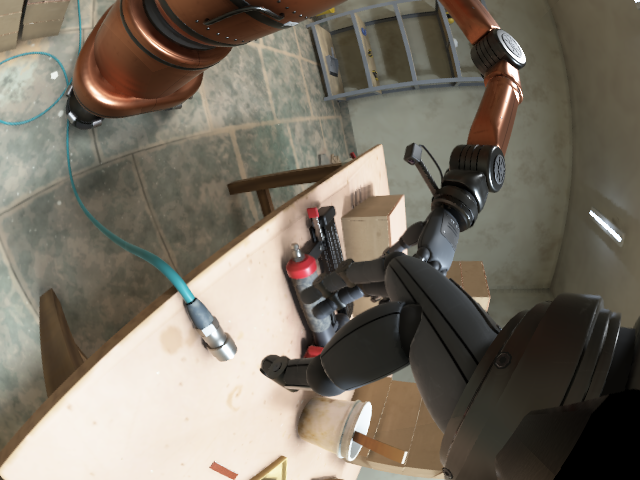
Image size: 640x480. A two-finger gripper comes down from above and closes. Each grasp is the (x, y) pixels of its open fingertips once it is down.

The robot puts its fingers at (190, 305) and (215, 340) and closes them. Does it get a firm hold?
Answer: No

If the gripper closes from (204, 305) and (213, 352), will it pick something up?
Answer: No

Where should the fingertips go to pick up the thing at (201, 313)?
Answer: [[184, 331], [216, 306]]

